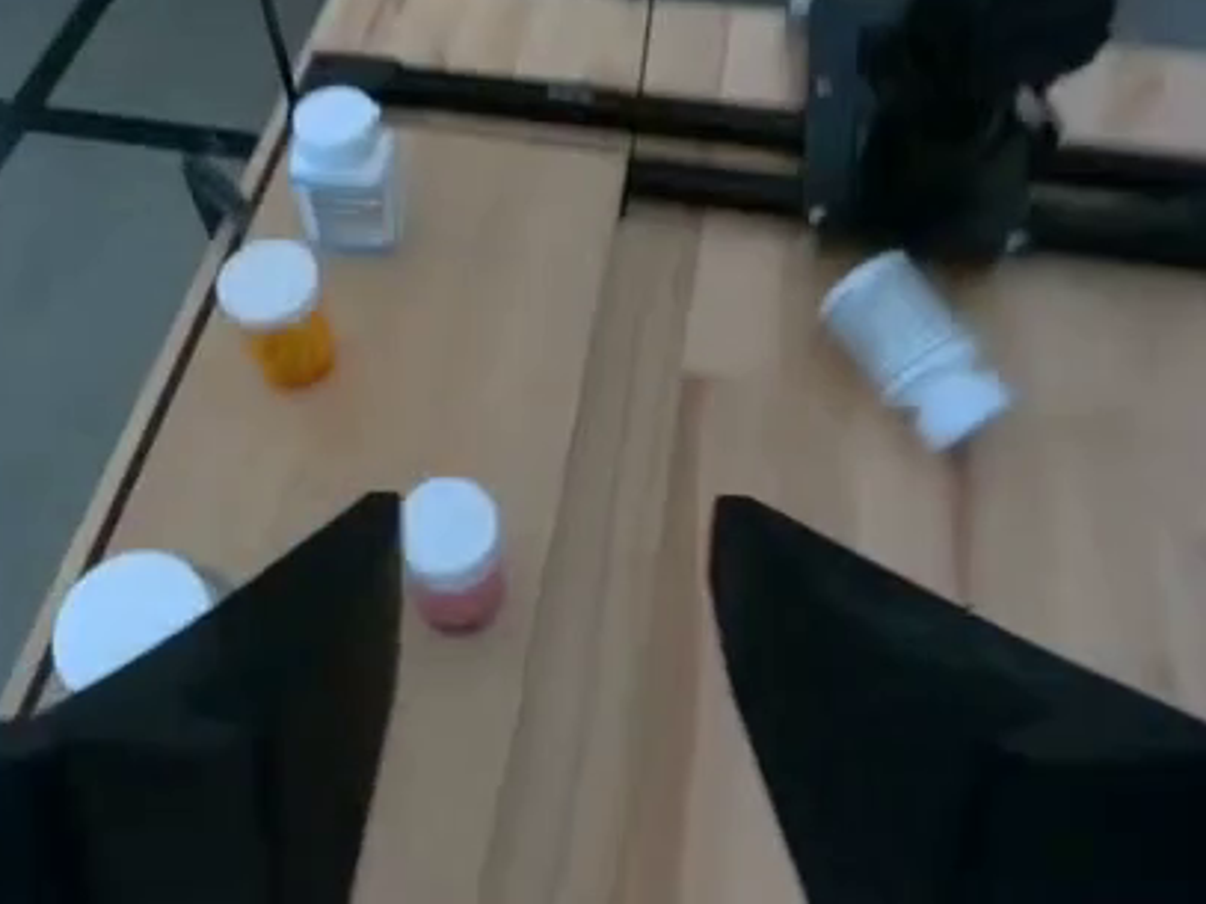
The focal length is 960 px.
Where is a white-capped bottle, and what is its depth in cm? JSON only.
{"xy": [342, 167], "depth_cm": 46.2}
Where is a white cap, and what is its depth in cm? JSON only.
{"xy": [137, 597], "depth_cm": 29.6}
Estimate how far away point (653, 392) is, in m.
0.511
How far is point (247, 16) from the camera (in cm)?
204.7
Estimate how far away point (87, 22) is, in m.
2.066
